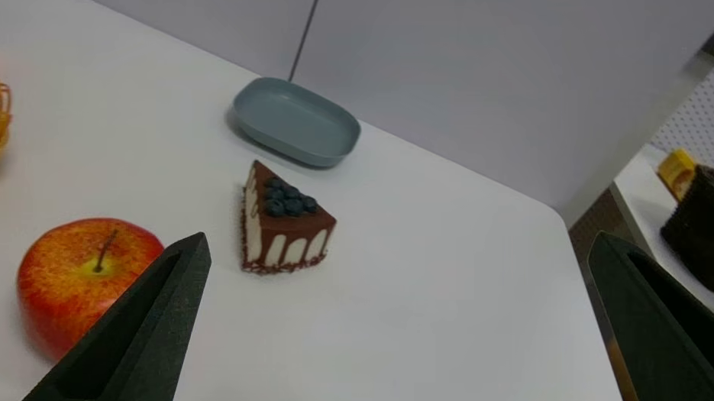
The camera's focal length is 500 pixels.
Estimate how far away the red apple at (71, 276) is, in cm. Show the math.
Physical size ≈ 7.0 cm
Edge pixels: (26, 324), (123, 221)
Size in pixels = √((123 − 26)² + (324 − 221)²) = 141 px
Depth = focal length × physical size ÷ size in pixels = 500 × 7.0 ÷ 141 = 24.8 cm
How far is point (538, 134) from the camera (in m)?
0.617
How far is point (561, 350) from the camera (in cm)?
46.4
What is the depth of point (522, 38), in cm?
54.6
